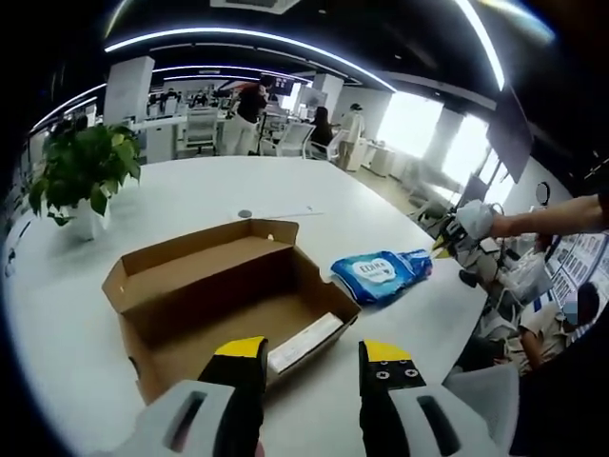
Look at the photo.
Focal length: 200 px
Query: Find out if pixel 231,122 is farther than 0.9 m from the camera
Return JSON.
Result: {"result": true}
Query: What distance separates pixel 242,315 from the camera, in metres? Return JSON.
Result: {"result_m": 0.29}
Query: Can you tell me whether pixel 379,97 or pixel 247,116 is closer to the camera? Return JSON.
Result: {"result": "pixel 247,116"}
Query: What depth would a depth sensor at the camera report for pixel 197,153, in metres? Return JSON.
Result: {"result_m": 2.42}
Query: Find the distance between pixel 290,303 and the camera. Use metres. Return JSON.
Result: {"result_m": 0.34}
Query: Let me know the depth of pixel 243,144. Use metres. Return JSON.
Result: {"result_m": 2.34}
